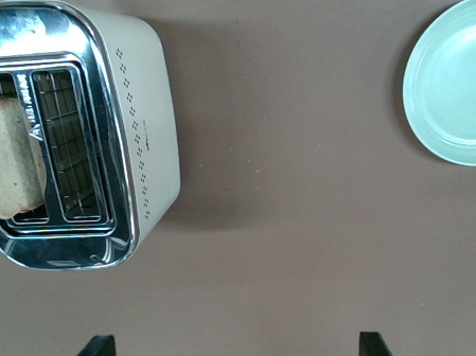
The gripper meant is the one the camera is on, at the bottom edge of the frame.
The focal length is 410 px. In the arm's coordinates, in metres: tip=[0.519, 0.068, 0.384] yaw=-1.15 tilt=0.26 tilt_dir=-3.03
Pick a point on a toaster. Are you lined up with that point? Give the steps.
Toaster: at (85, 71)
Spot straight below the gripper: (281, 136)
Error right in the image ≈ -0.154 m
Error up in the image ≈ 0.096 m
Image right, in the arm's axes = (cos(yaw), sin(yaw)) = (cos(-1.15), sin(-1.15)) = (0.408, -0.913)
Image up, in the arm's axes = (-sin(yaw), cos(yaw)) = (0.913, 0.408)
Move = error right * image right + error up * image up = -0.154 * (0.408, -0.913) + 0.096 * (0.913, 0.408) = (0.025, 0.180) m
Target = tip + move = (0.519, 0.068) + (0.025, 0.180) = (0.544, 0.248) m
Distance to move = sqrt(0.025^2 + 0.180^2) = 0.182 m
Lined up (within 0.02 m)? 0.182 >= 0.02, so no
